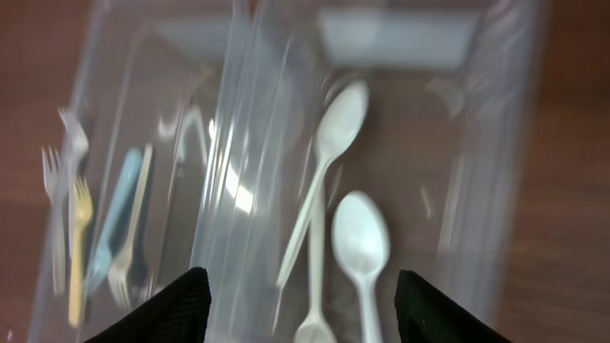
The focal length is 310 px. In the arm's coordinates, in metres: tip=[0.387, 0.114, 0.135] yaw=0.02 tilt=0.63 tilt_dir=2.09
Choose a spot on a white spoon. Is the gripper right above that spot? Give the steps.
White spoon: at (360, 242)
Where the gripper would land: (365, 239)
Offset right in the image ~ -0.004 m
Offset up in the image ~ -0.002 m
Image right, in the arm's axes = (cos(yaw), sin(yaw)) = (cos(0.02), sin(0.02)) = (1.000, 0.020)
Image up, in the arm's axes = (-sin(yaw), cos(yaw)) = (-0.020, 1.000)
Move = offset right * image right + offset up * image up = -0.004 * (1.000, 0.020) + (-0.002) * (-0.020, 1.000) = (-0.004, -0.002) m
New position = tip + move = (0.387, 0.114) + (-0.004, -0.002) = (0.383, 0.112) m
Distance to move = sqrt((-0.004)**2 + (-0.002)**2) = 0.004 m
Lined up (within 0.02 m)? 0.004 < 0.02, so yes
